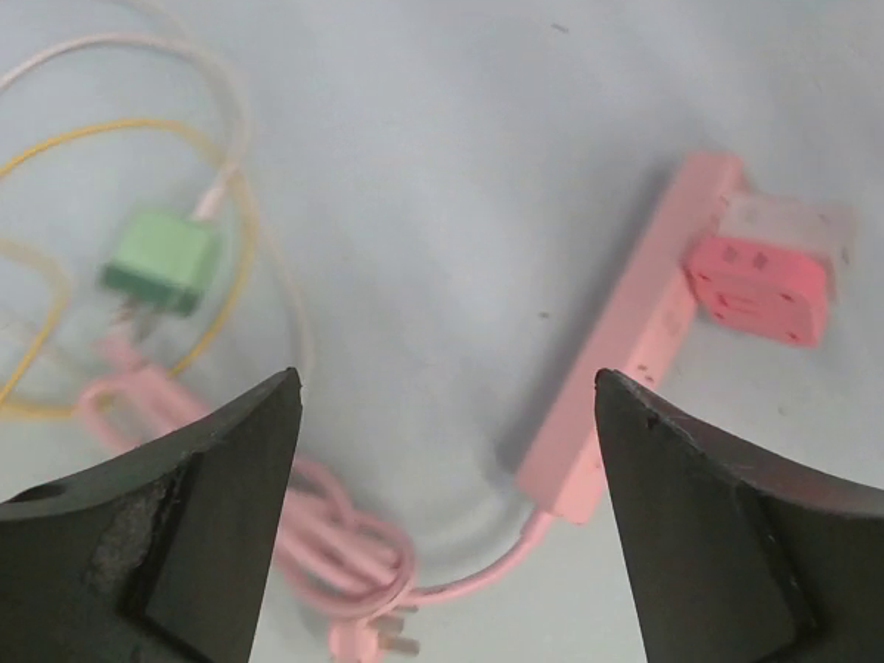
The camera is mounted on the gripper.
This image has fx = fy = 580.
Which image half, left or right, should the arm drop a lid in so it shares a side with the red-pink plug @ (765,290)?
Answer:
right
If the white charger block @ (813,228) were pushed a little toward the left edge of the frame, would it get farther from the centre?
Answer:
no
